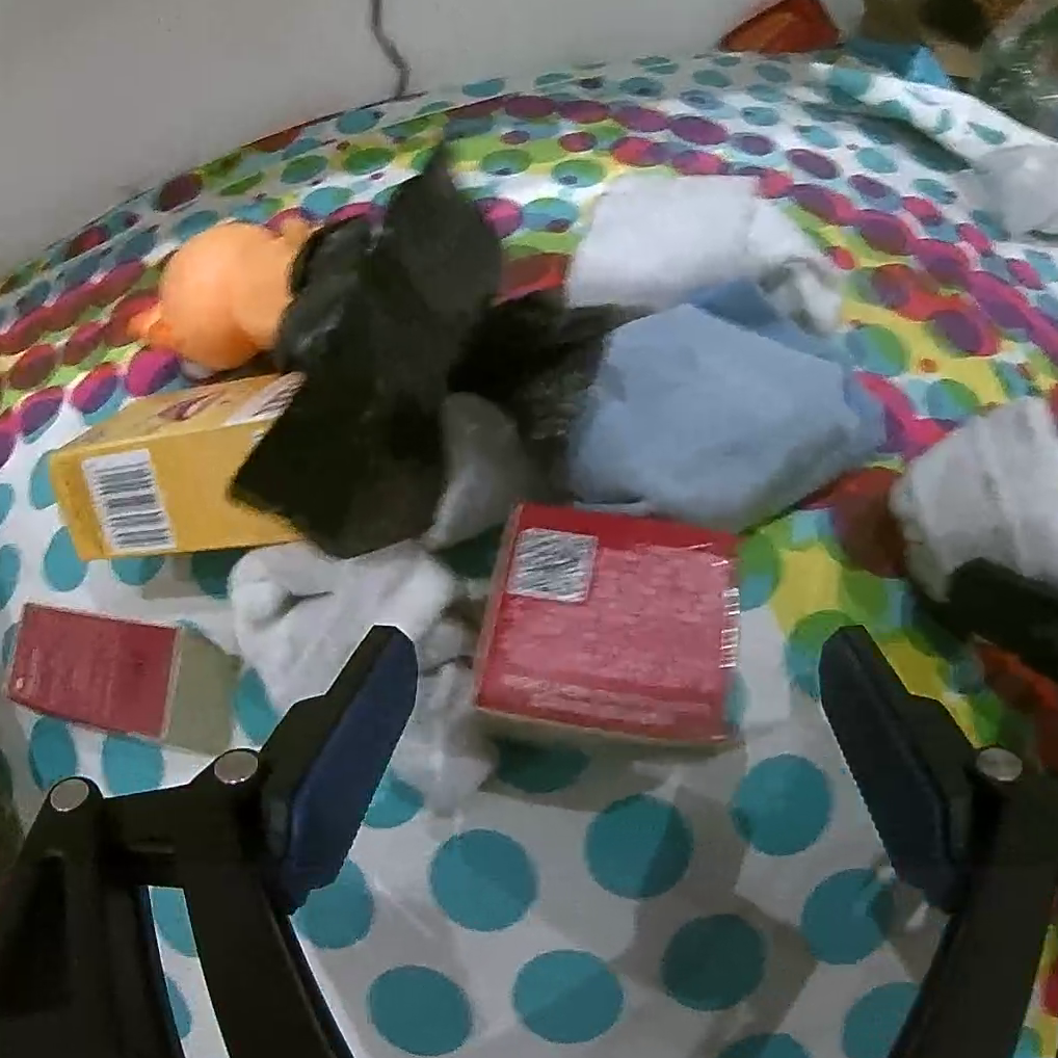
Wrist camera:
- Pretend the robot grabs the red box near (614, 615) and brings it to the yellow box near (147, 479). Does the gripper carry it left or right in the frame?
- Left
- I'm curious, is the red box near (614, 615) wider than 7.9 cm?
- No
